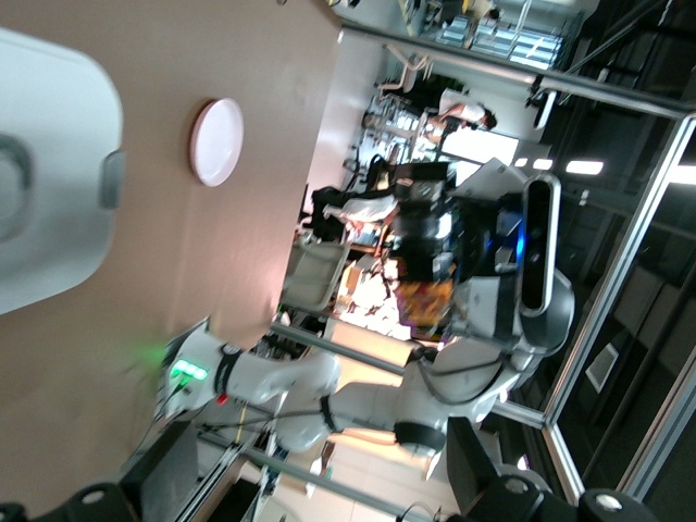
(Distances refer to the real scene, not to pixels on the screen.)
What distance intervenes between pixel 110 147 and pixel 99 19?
9.38 inches

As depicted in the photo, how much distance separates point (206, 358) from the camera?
1018 mm

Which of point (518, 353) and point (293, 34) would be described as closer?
point (518, 353)

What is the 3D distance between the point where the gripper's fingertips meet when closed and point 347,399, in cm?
74.6

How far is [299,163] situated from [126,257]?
85.9 centimetres

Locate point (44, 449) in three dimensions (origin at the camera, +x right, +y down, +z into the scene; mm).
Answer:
(-517, 309, 703)

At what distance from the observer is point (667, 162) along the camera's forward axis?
4.212 feet

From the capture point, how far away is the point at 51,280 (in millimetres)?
448

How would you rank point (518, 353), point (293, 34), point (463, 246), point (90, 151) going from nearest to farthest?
point (463, 246), point (90, 151), point (518, 353), point (293, 34)

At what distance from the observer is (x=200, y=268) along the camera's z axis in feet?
3.411

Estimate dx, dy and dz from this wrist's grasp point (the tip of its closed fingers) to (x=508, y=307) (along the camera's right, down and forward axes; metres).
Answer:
(0.159, -0.023, 0.235)

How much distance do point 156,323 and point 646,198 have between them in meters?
1.464

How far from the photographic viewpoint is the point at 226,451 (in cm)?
134.5

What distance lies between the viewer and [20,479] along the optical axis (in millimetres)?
674

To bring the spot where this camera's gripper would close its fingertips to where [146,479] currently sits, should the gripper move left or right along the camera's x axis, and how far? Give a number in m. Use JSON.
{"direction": "left", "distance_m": 0.046}

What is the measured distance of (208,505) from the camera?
4.317ft

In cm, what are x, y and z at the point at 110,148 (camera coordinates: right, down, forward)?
(-26.2, -12.7, 45.4)

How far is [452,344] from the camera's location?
0.696 m

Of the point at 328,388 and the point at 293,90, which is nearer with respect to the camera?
the point at 328,388

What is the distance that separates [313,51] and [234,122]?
507 mm

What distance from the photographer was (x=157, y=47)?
670 mm

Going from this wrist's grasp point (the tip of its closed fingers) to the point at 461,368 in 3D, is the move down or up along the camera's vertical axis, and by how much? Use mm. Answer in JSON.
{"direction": "down", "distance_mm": 102}

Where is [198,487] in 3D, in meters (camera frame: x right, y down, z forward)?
(-0.461, 0.669, 1.259)

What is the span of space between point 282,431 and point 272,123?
813 millimetres

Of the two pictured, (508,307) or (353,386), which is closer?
(508,307)

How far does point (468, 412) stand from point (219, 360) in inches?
23.95

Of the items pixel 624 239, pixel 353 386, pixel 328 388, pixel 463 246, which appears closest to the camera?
pixel 463 246
